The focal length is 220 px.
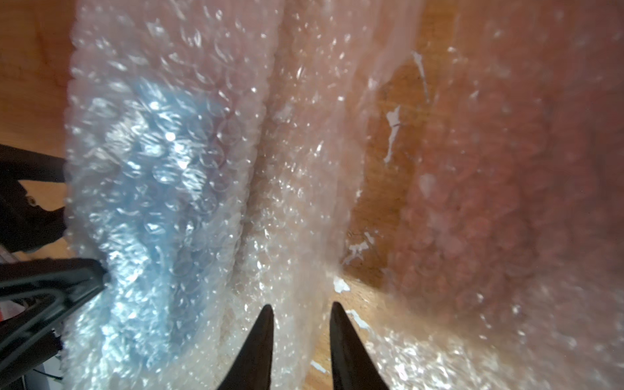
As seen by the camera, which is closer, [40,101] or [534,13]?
[534,13]

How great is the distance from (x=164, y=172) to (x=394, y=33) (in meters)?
0.104

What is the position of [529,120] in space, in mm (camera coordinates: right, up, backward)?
(72, 23, -76)

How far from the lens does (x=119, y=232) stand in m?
0.089

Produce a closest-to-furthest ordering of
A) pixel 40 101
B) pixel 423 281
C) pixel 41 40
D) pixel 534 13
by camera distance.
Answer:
1. pixel 534 13
2. pixel 423 281
3. pixel 41 40
4. pixel 40 101

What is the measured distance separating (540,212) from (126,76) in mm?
153

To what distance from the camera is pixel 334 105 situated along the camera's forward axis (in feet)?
0.325

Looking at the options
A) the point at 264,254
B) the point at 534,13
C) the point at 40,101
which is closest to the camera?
the point at 534,13

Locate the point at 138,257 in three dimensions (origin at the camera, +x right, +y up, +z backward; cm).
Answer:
(-7.5, -2.5, -9.3)

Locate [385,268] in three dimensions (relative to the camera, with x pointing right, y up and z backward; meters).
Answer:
(0.034, -0.032, -0.106)

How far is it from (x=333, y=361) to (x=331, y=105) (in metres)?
0.101

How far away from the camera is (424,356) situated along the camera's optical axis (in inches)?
4.20

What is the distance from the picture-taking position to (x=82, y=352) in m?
0.099

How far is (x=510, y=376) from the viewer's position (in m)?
0.094

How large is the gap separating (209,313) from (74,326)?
56 mm

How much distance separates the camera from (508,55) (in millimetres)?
75

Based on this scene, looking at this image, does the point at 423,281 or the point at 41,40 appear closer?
the point at 423,281

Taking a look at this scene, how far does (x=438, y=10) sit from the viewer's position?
0.260 ft

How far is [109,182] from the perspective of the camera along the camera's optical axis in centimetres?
8.4

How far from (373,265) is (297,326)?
0.057m

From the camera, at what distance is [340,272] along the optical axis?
115 millimetres

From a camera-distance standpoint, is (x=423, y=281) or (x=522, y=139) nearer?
(x=522, y=139)

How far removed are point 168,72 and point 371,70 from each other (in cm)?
7.9
